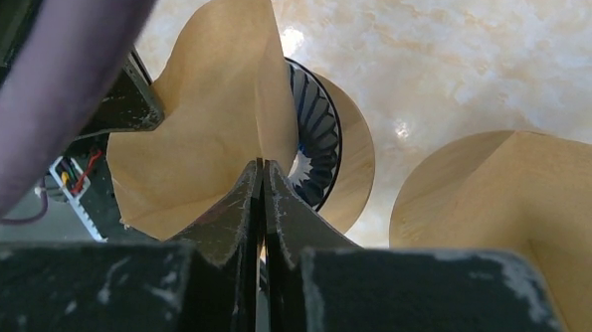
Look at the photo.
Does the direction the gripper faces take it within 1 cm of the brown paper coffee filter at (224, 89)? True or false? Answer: false
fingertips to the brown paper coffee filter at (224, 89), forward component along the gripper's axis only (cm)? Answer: 4.8
